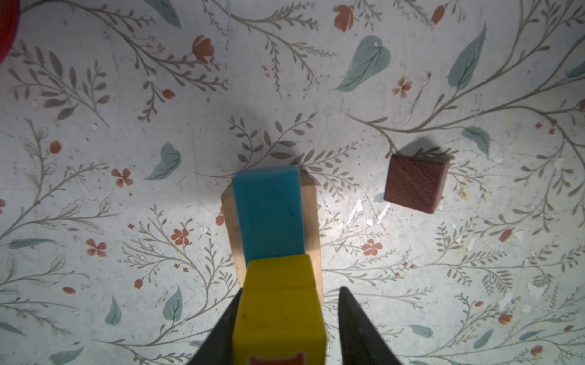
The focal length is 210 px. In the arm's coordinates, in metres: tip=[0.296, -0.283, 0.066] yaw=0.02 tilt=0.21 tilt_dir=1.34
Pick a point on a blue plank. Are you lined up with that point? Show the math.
Blue plank: pixel (269, 208)
Where the gripper would land: (286, 238)
Offset right in the image ≈ -0.009 m
Offset up in the image ≈ 0.039 m
Image right, in the arm's axes = (cos(yaw), sin(yaw)) = (cos(0.02), sin(0.02)) = (1.000, 0.020)
Image up, in the arm's axes = (-sin(yaw), cos(yaw)) = (-0.020, 1.000)
Move = offset right × image right + offset up × image up = -0.009 × (1.000, 0.020) + 0.039 × (-0.020, 1.000) = (-0.010, 0.039) m
Goal = tip + move = (0.296, -0.283) + (-0.010, 0.039) = (0.286, -0.244) m
Length of the move = √((-0.010)² + 0.039²) = 0.040 m
Lined up (within 0.02 m)? 0.040 ≥ 0.02, so no
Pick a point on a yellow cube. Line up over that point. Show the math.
Yellow cube: pixel (278, 316)
Where the gripper would land: (286, 238)
Offset right in the image ≈ -0.006 m
Offset up in the image ≈ 0.015 m, ignoring height (the point only appears below the landing spot because of the viewpoint)
Image right, in the arm's axes = (cos(yaw), sin(yaw)) = (cos(0.02), sin(0.02)) = (1.000, 0.020)
Image up, in the arm's axes = (-sin(yaw), cos(yaw)) = (-0.020, 1.000)
Move = offset right × image right + offset up × image up = -0.006 × (1.000, 0.020) + 0.015 × (-0.020, 1.000) = (-0.006, 0.015) m
Goal = tip + move = (0.296, -0.283) + (-0.006, 0.015) = (0.290, -0.268) m
Length of the move = √((-0.006)² + 0.015²) = 0.016 m
Lined up already (within 0.02 m)? 0.016 < 0.02, so yes
